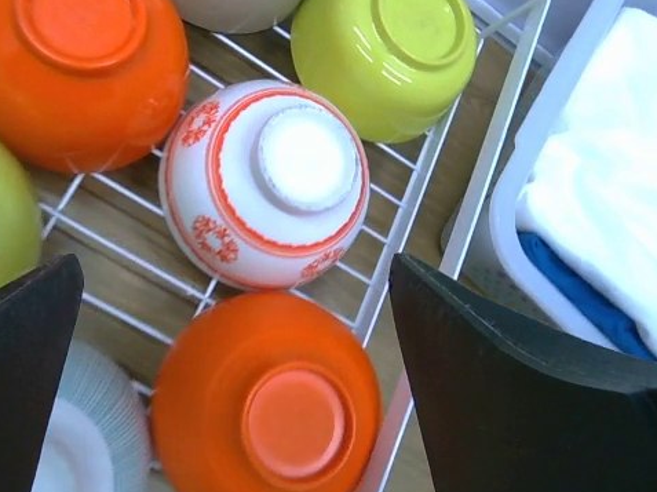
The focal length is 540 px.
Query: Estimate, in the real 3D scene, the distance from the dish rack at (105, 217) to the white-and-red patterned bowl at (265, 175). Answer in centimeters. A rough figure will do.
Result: 12 centimeters.
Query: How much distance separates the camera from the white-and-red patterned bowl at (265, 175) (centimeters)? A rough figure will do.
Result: 23 centimeters.
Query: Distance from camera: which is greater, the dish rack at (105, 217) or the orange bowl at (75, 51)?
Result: The dish rack.
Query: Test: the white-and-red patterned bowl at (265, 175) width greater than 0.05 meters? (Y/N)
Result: Y.
